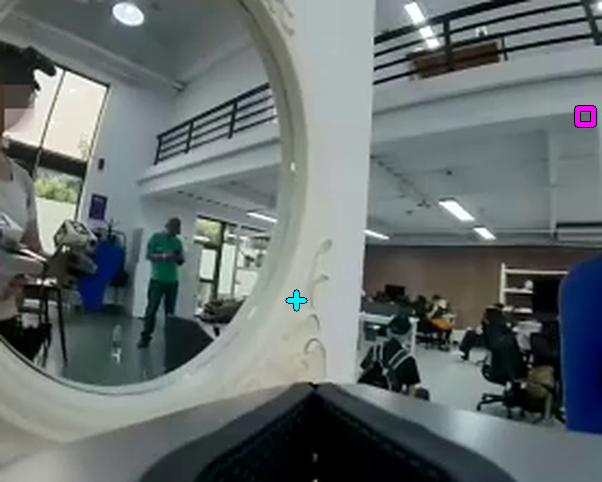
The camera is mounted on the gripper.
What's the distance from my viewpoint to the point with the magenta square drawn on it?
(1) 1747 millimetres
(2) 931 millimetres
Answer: (1)
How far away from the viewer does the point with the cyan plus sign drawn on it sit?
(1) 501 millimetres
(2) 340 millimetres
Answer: (1)
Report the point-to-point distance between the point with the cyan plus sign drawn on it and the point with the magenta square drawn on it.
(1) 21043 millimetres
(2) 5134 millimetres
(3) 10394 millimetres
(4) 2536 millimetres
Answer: (4)
